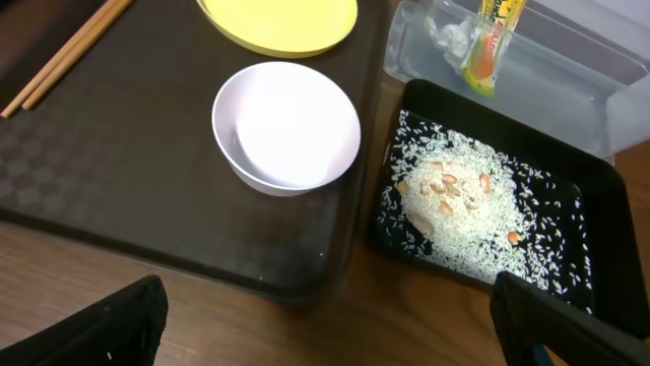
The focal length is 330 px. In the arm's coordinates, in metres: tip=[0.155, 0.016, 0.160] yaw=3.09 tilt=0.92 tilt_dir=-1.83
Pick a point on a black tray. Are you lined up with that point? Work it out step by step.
Black tray: pixel (590, 182)
Going straight down, the gripper lands at: (262, 327)
Offset right in the picture ≈ 0.357 m
Offset up in the picture ≈ 0.157 m
Picture right, in the arm's axes = (cos(yaw), sin(yaw)) = (cos(3.09), sin(3.09)) = (-0.999, 0.052)
Picture up, in the arm's axes = (-sin(yaw), cos(yaw)) = (-0.052, -0.999)
Move = offset right × picture right + offset up × picture up = 0.357 × (-0.999, 0.052) + 0.157 × (-0.052, -0.999) = (-0.365, -0.138) m
Target = tip + move = (0.155, 0.016) + (-0.365, -0.138) = (-0.210, -0.122) m
Distance to move = √((-0.365)² + (-0.138)²) = 0.390 m
Lined up (within 0.02 m)? 0.390 ≥ 0.02, so no
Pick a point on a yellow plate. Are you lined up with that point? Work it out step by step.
Yellow plate: pixel (285, 28)
Going straight down, the gripper lands at: (262, 327)
Offset right in the picture ≈ -0.003 m
Offset up in the picture ≈ 0.303 m
Picture right, in the arm's axes = (cos(yaw), sin(yaw)) = (cos(3.09), sin(3.09)) = (-0.999, 0.052)
Picture up, in the arm's axes = (-sin(yaw), cos(yaw)) = (-0.052, -0.999)
Move = offset right × picture right + offset up × picture up = -0.003 × (-0.999, 0.052) + 0.303 × (-0.052, -0.999) = (-0.013, -0.303) m
Target = tip + move = (0.155, 0.016) + (-0.013, -0.303) = (0.142, -0.287) m
Distance to move = √((-0.013)² + (-0.303)²) = 0.303 m
Lined up (within 0.02 m)? 0.303 ≥ 0.02, so no
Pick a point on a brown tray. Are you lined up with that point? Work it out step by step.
Brown tray: pixel (118, 178)
Going straight down, the gripper lands at: (262, 327)
Offset right in the picture ≈ -0.123 m
Offset up in the picture ≈ 0.105 m
Picture right, in the arm's axes = (cos(yaw), sin(yaw)) = (cos(3.09), sin(3.09)) = (-0.999, 0.052)
Picture up, in the arm's axes = (-sin(yaw), cos(yaw)) = (-0.052, -0.999)
Move = offset right × picture right + offset up × picture up = -0.123 × (-0.999, 0.052) + 0.105 × (-0.052, -0.999) = (0.117, -0.111) m
Target = tip + move = (0.155, 0.016) + (0.117, -0.111) = (0.272, -0.095) m
Distance to move = √(0.117² + (-0.111)²) = 0.161 m
Lined up (within 0.02 m)? 0.161 ≥ 0.02, so no
